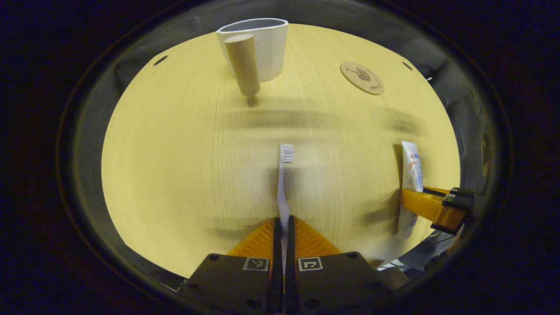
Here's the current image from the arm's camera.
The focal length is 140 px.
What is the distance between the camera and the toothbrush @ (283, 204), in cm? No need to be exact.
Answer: ~13 cm
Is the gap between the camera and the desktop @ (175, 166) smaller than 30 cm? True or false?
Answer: true
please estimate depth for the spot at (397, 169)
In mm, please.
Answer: ~144 mm
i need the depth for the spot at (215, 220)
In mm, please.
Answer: ~123 mm
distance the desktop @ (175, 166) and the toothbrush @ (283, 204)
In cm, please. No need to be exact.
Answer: ~13 cm
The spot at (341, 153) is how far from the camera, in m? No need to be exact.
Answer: ~0.14 m
